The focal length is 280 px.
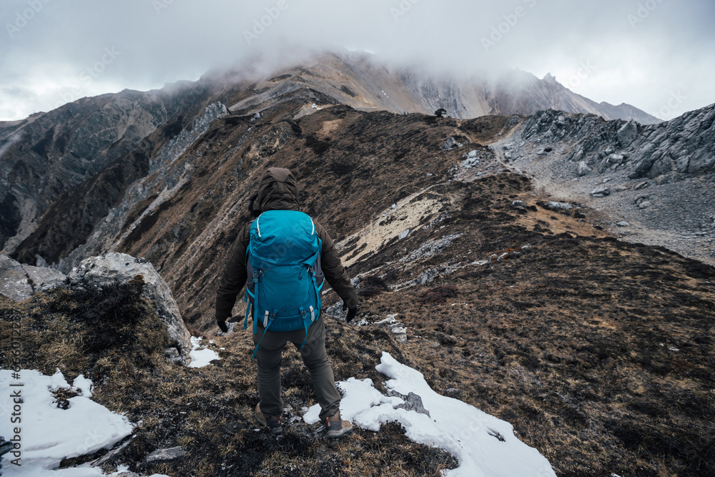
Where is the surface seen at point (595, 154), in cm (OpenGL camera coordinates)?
(2488, 873, -2950)

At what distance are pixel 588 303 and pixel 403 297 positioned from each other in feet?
25.5

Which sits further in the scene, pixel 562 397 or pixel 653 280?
pixel 653 280

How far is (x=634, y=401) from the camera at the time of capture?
643 centimetres

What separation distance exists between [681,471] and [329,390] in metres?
6.08

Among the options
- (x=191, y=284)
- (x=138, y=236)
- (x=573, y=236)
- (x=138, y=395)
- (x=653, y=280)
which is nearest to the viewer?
(x=138, y=395)

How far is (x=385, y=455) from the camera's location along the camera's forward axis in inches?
153

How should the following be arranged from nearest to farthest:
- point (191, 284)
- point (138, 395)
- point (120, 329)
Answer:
point (138, 395) → point (120, 329) → point (191, 284)

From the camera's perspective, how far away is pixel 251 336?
834cm

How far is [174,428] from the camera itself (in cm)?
380

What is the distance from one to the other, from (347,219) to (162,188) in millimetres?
59210

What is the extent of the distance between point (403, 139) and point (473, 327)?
40.6m

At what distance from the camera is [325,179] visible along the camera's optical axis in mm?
45844

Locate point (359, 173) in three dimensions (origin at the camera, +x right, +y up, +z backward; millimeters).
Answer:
(274, 9967, -43312)

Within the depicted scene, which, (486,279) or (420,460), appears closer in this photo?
(420,460)

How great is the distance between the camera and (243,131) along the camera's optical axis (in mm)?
65312

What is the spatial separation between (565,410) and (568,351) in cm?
276

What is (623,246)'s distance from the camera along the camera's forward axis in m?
16.0

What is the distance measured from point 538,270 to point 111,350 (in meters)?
16.3

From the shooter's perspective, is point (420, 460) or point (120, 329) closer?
point (420, 460)

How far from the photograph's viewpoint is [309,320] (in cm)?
344

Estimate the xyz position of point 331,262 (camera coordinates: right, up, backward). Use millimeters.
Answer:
(-351, -327, -3803)

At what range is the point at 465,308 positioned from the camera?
12.0 metres
